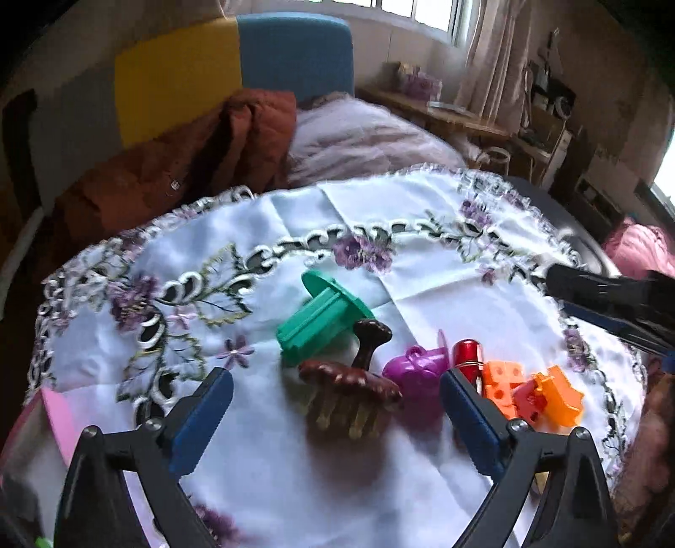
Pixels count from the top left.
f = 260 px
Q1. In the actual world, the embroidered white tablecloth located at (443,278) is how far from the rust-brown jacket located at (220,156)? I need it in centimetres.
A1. Around 44.4cm.

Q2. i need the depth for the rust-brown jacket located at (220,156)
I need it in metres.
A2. Around 0.409m.

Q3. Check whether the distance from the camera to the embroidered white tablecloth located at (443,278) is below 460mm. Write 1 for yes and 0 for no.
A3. 1

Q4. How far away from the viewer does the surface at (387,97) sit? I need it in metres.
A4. Around 0.782m.

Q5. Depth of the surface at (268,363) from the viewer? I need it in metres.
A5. Around 0.179m.

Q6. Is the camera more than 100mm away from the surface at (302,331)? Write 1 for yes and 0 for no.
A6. 1

